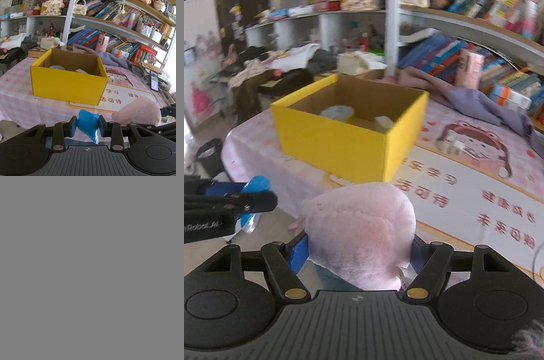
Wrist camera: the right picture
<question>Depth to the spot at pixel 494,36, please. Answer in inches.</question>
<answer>roughly 22.2 in</answer>
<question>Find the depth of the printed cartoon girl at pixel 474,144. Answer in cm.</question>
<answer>roughly 47.0 cm</answer>
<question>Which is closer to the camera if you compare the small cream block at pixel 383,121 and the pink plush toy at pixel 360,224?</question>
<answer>the pink plush toy</answer>
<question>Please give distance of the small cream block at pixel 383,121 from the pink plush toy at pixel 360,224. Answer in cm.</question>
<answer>roughly 36.3 cm</answer>
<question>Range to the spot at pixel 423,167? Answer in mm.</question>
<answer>roughly 398 mm</answer>
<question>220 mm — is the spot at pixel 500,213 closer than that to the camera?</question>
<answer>no</answer>
